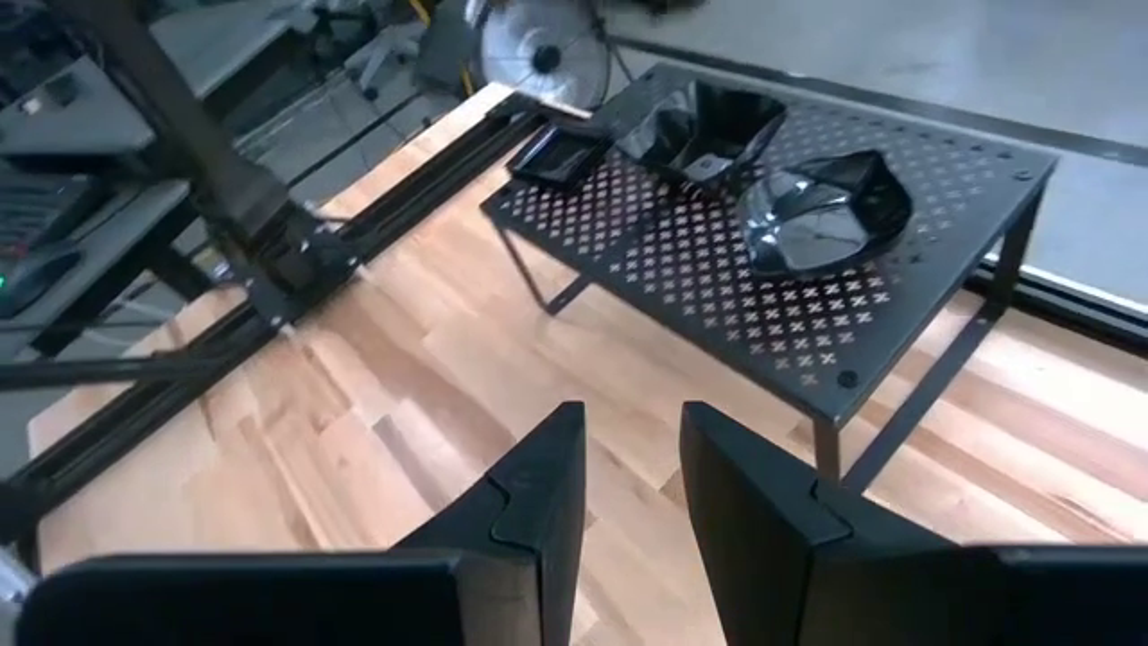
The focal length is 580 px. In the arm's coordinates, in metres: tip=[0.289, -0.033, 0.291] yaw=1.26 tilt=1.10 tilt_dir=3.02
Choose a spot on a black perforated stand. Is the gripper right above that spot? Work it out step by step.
Black perforated stand: at (815, 334)
Where the gripper would land: below the image
Offset right in the image ~ 0.053 m
Offset up in the image ~ 0.138 m
Image right, in the arm's axes = (cos(yaw), sin(yaw)) = (cos(1.26), sin(1.26)) = (0.306, 0.952)
Image up, in the arm's axes = (-sin(yaw), cos(yaw)) = (-0.952, 0.306)
Move = offset right * image right + offset up * image up = 0.053 * (0.306, 0.952) + 0.138 * (-0.952, 0.306) = (-0.115, 0.093) m
Target = tip + move = (0.289, -0.033) + (-0.115, 0.093) = (0.174, 0.060) m
Distance to move = sqrt((-0.115)**2 + 0.093**2) = 0.148 m
Lined up (within 0.02 m)? 0.148 >= 0.02, so no
